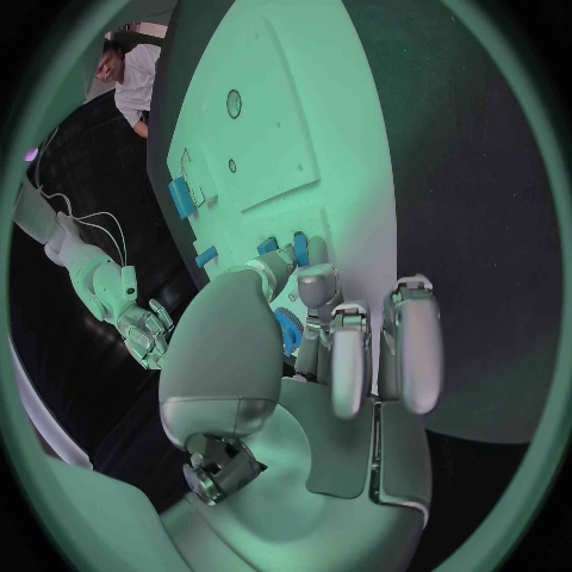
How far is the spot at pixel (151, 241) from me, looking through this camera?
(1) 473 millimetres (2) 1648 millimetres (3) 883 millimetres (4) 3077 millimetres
3
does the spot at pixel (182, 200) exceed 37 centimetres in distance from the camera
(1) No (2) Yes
1
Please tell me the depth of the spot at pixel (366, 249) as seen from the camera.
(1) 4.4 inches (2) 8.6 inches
1
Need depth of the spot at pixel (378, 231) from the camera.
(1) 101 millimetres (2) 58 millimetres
1
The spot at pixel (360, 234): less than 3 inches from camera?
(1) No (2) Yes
1
